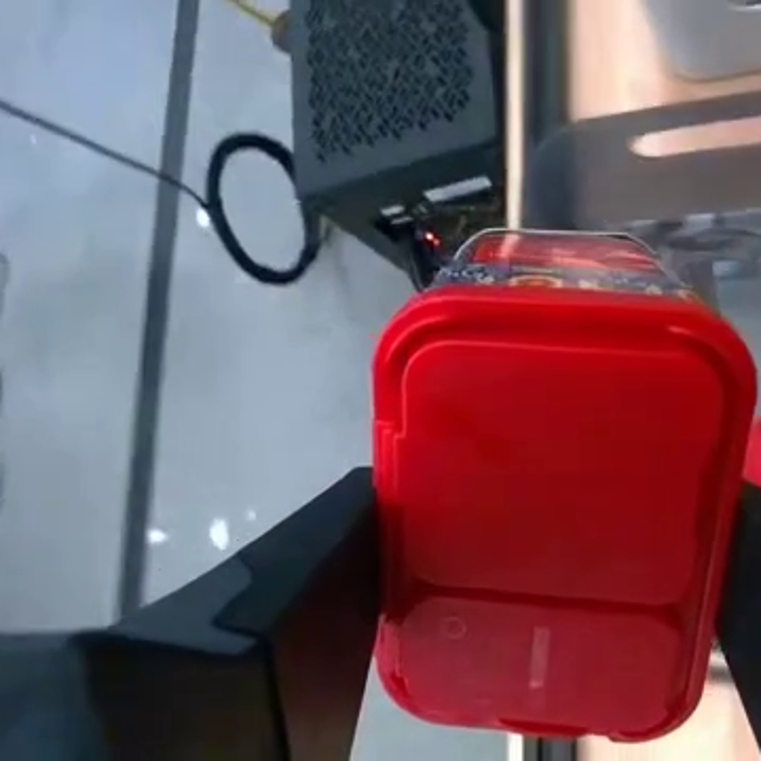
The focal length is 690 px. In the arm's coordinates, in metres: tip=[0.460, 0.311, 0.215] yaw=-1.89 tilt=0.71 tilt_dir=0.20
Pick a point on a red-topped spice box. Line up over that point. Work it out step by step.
Red-topped spice box: pixel (563, 508)
Spot straight below the gripper: (544, 506)
Error right in the image ~ 0.009 m
Error up in the image ~ -0.001 m
Image right, in the arm's axes = (cos(yaw), sin(yaw)) = (cos(-1.89), sin(-1.89)) = (-0.314, -0.949)
Image up, in the arm's axes = (-sin(yaw), cos(yaw)) = (0.949, -0.314)
Move = error right * image right + error up * image up = 0.009 * (-0.314, -0.949) + (-0.001) * (0.949, -0.314) = (-0.004, -0.008) m
Target = tip + move = (0.460, 0.311) + (-0.004, -0.008) = (0.456, 0.303) m
Distance to move = sqrt((-0.004)**2 + (-0.008)**2) = 0.009 m
Lined up to begin with (within 0.02 m)? 0.009 < 0.02, so yes
